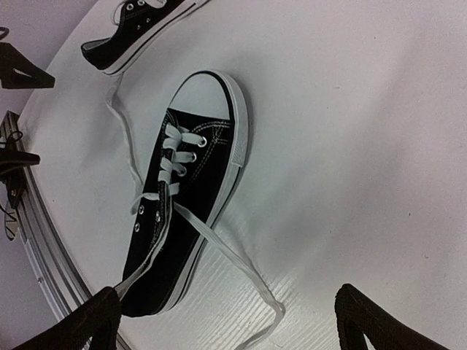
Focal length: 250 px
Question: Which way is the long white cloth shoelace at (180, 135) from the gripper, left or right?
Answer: left

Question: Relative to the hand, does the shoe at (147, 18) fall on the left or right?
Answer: left

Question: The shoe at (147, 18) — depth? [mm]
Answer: 297 mm

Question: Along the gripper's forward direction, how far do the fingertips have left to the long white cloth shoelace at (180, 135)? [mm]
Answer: 149 mm

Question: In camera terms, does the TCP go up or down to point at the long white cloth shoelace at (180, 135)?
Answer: up

